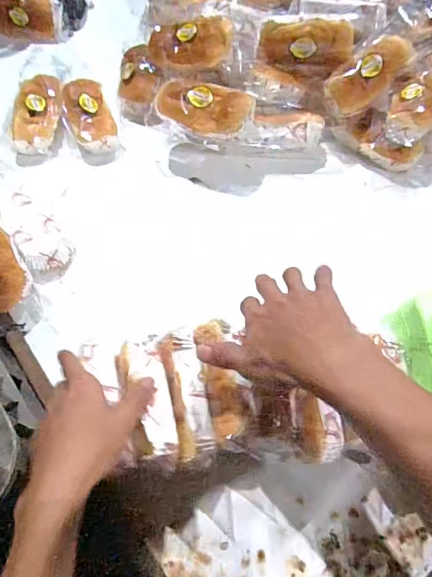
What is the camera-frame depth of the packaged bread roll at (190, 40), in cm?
63.6
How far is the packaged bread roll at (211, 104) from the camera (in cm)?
58.0
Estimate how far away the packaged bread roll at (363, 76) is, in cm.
61.4
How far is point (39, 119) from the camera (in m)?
0.63
